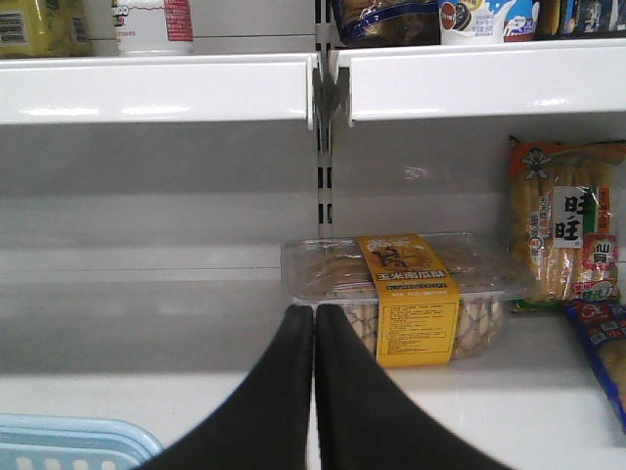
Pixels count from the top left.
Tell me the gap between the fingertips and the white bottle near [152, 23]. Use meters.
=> Around 0.277 meters
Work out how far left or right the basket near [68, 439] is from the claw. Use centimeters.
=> Left: 14.0 centimeters
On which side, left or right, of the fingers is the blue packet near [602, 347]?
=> Right
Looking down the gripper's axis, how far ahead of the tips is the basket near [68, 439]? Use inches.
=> Around 4.6 inches
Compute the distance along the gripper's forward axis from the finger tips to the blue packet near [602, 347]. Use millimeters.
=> Around 277 millimeters
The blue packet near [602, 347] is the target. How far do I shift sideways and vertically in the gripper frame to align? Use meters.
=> Right: 0.275 meters / down: 0.201 meters
